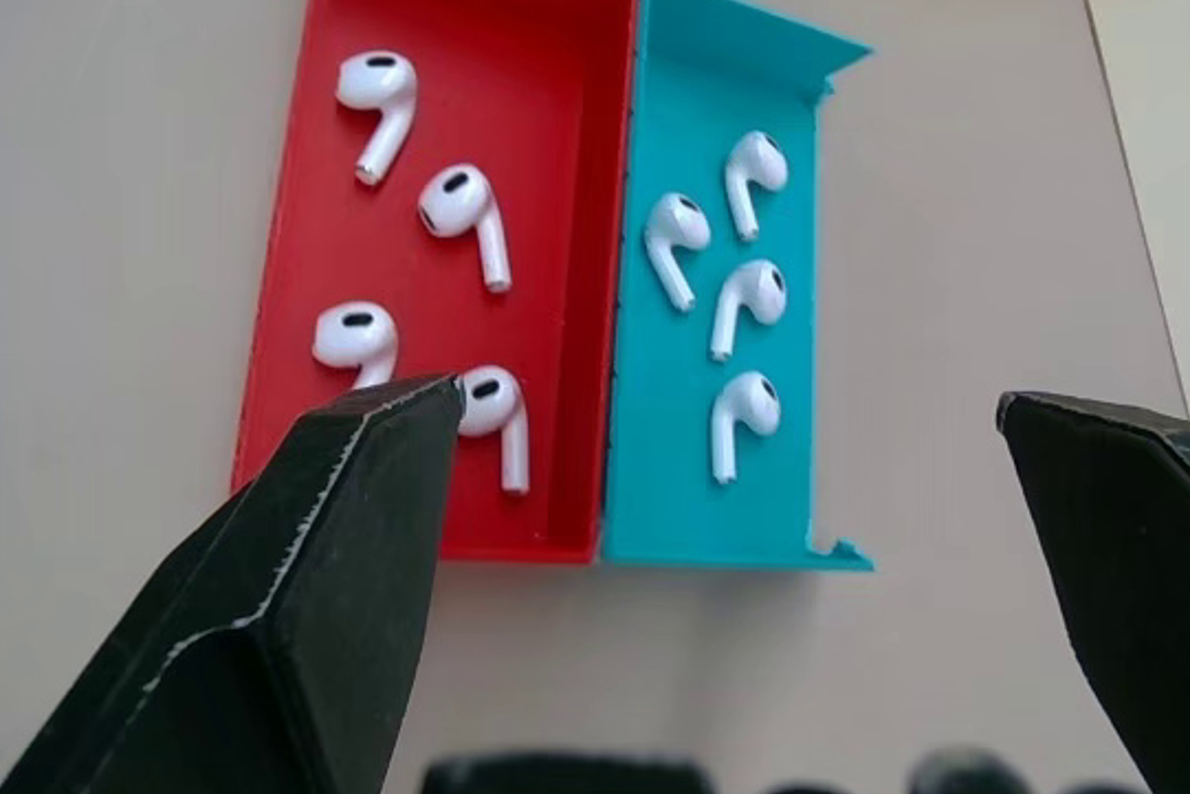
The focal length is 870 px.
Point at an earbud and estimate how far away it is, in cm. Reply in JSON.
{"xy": [372, 80], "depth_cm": 20.2}
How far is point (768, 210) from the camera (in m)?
0.26
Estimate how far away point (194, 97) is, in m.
0.20
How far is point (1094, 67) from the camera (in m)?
0.34
